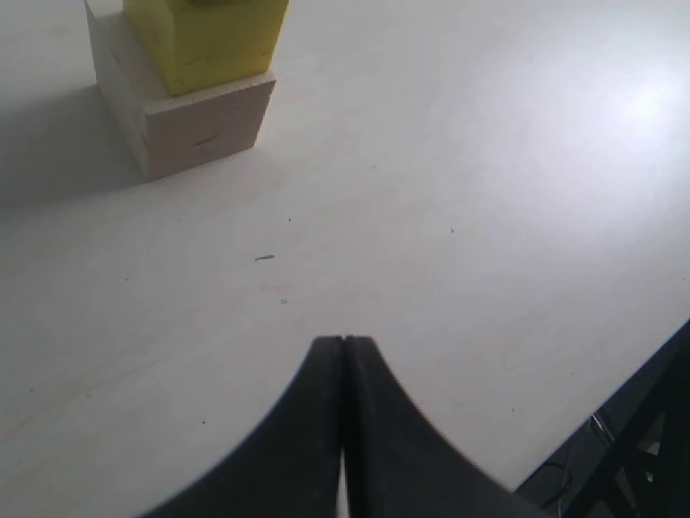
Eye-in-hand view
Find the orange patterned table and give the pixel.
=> No orange patterned table in this image.
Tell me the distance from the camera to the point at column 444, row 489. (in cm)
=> 6.4cm.
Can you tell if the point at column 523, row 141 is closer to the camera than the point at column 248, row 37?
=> No.
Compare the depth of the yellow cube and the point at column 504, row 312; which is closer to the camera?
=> The yellow cube.
